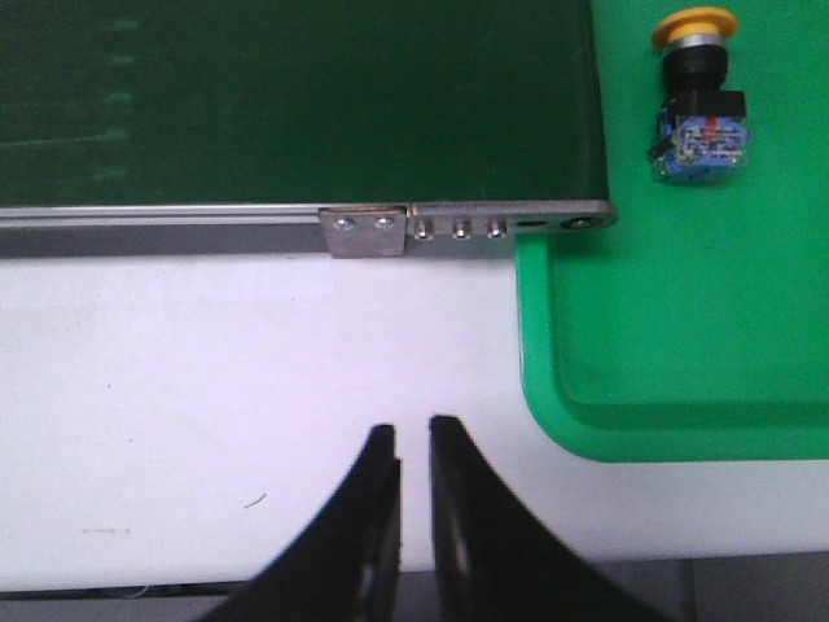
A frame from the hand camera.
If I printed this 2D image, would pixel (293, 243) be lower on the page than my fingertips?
No.
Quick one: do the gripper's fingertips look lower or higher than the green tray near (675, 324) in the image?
The gripper's fingertips are lower in the image.
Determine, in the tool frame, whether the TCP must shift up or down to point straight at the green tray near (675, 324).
Move the gripper down.
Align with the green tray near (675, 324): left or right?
Right, that's it.
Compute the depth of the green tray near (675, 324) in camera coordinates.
Close to 12.0 inches.
